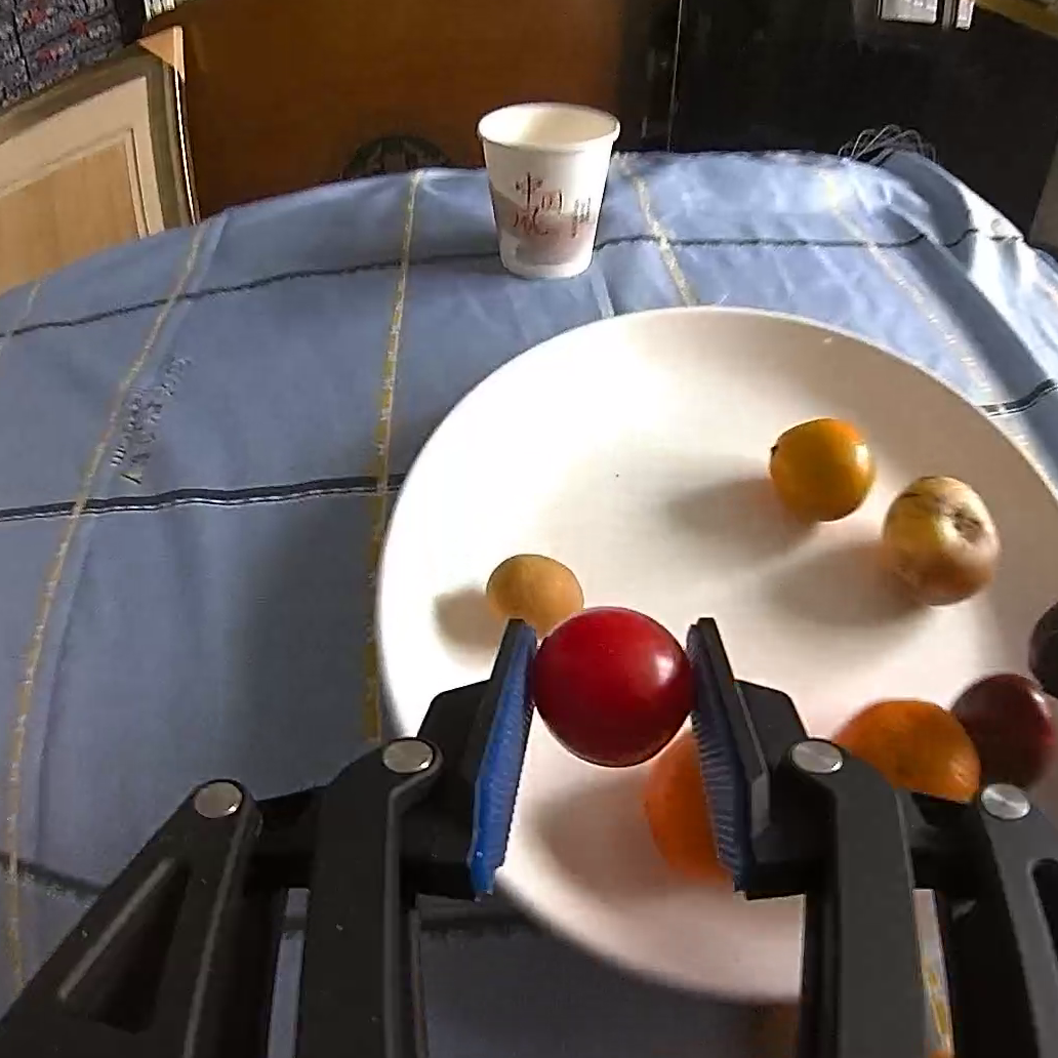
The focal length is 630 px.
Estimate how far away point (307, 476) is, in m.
0.241
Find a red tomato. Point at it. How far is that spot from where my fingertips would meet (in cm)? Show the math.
Where the fingertips would meet: pixel (608, 648), depth ~ 13.1 cm
Red tomato: pixel (609, 680), depth ~ 10.7 cm
Forward = object depth - fingertip depth = 10.7 - 13.1 = -2.4 cm
Right of the fingertips ~ 0.0 cm
Down from the fingertips ~ -0.1 cm
Straight-line distance = sqrt(forward**2 + right**2 + down**2) = sqrt((-2.4)**2 + 0.0**2 + (-0.1)**2) = 2.4 cm
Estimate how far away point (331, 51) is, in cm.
81.4
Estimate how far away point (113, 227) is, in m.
0.797
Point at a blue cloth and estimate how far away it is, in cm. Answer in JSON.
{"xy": [108, 593], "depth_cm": 19.5}
